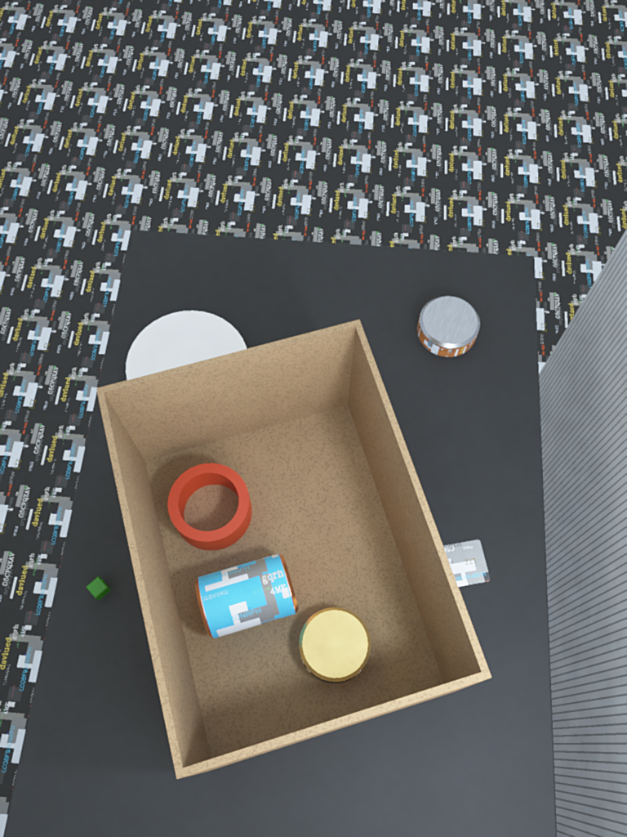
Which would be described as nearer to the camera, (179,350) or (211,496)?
(211,496)

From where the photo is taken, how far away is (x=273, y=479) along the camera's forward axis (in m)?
1.02

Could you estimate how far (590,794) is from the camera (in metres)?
1.08

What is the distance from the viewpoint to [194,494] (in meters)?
1.01

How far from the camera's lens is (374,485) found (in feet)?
3.33

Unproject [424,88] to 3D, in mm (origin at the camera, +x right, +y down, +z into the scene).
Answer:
(345, -1029, 2392)

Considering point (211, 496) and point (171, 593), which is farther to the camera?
point (211, 496)

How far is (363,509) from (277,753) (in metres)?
0.31

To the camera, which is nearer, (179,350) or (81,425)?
(179,350)

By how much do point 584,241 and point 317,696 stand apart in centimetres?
168.6

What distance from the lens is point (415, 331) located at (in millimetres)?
1109

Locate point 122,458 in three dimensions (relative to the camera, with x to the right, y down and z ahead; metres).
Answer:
(-0.207, 0.043, 0.829)

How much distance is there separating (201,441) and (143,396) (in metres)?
0.18

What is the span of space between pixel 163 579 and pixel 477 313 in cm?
56.1

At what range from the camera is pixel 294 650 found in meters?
0.93

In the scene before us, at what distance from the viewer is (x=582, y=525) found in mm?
1200

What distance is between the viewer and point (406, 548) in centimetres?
92.0

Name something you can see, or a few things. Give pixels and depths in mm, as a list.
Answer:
- cube (98, 588): 946 mm
